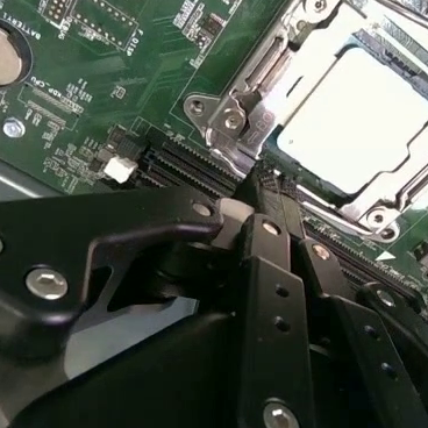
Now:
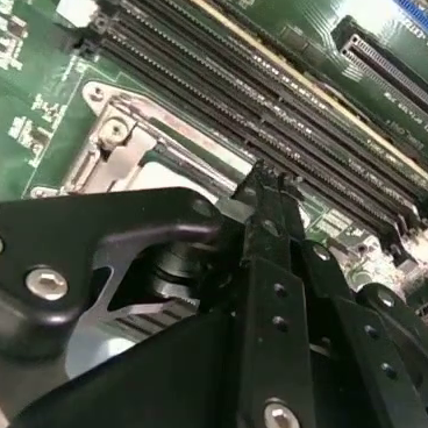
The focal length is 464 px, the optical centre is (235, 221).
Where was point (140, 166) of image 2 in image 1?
[336, 57]
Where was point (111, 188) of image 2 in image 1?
[292, 89]
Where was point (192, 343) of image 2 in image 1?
on the gripper
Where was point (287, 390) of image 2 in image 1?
on the gripper
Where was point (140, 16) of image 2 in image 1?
out of view
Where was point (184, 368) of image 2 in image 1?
on the gripper
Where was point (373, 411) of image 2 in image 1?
on the gripper
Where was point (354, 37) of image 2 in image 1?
out of view
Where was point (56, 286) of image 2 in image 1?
on the gripper
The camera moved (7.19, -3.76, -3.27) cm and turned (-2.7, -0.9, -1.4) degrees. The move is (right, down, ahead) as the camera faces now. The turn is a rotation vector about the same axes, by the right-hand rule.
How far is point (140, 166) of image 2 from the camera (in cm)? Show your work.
Match in image 1: (336, 57)
Lens distortion: small
Corrected for the turn = (336, 57) rotated by (2.7, 0.9, 1.4) degrees = (350, 34)
Shift in x = 350 - 140 = 210 px
Pixels from centre = 350 - 235 = 115 px
Depth = (focal length * move right - pixels from centre * move ahead) / shift = (464 * 7.19 - 115 * (-3.27)) / 210 = (3336.16 - (-376.05)) / 210 = 3712.21 / 210 = 17.7 cm
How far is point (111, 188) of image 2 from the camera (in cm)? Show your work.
Match in image 1: (292, 89)
Lens distortion: small
Corrected for the turn = (292, 89) rotated by (2.7, 0.9, 1.4) degrees = (304, 66)
Shift in x = 304 - 111 = 193 px
Pixels from centre = 304 - 235 = 69 px
Depth = (focal length * move right - pixels from centre * move ahead) / shift = (464 * 7.19 - 69 * (-3.27)) / 193 = (3336.16 - (-225.63)) / 193 = 3561.79 / 193 = 18.5 cm
